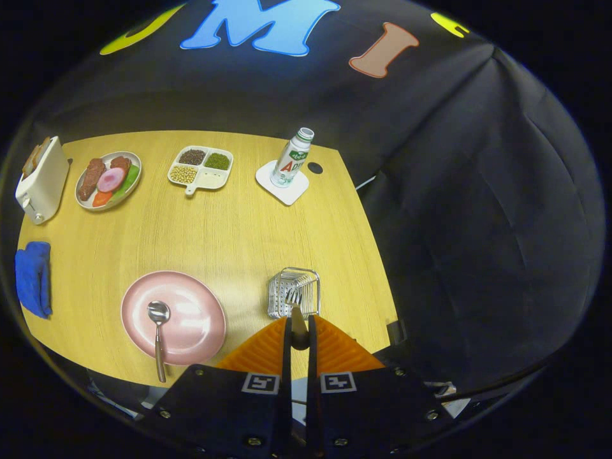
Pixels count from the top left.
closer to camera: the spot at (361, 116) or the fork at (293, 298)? the fork at (293, 298)
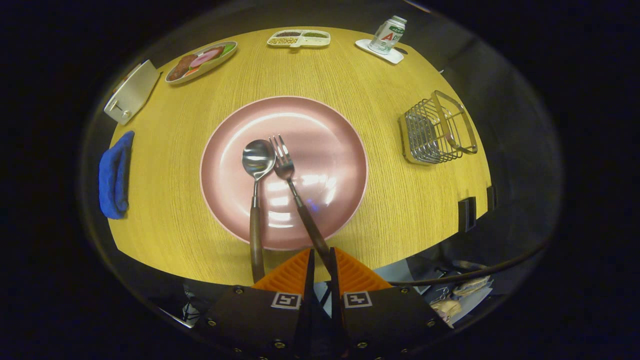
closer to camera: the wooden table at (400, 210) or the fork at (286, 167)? the fork
